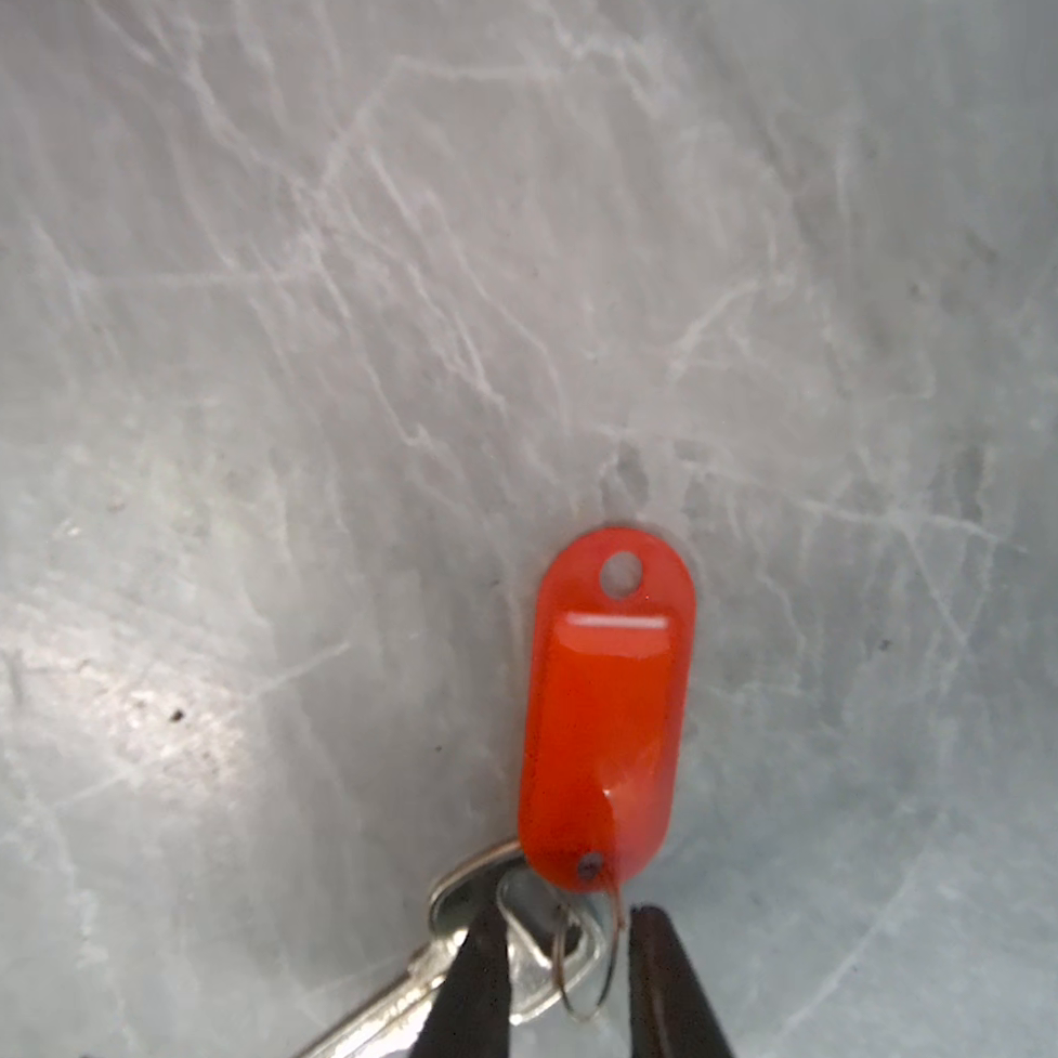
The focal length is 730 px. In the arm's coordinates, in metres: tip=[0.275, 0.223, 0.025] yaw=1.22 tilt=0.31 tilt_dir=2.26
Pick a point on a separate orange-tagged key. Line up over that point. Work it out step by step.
Separate orange-tagged key: pixel (604, 709)
Spot straight below the gripper: (548, 890)
Offset right in the picture ≈ 0.007 m
Offset up in the picture ≈ 0.026 m
Picture right, in the arm's axes = (cos(yaw), sin(yaw)) = (cos(1.22), sin(1.22)) = (0.344, 0.939)
Picture up, in the arm's axes = (-sin(yaw), cos(yaw)) = (-0.939, 0.344)
Move = offset right * picture right + offset up * picture up = 0.007 * (0.344, 0.939) + 0.026 * (-0.939, 0.344) = (-0.022, 0.016) m
New position = tip + move = (0.275, 0.223) + (-0.022, 0.016) = (0.253, 0.239) m
Distance to move = sqrt((-0.022)^2 + 0.016^2) = 0.027 m
Already lined up (within 0.02 m)? 0.027 >= 0.02, so no
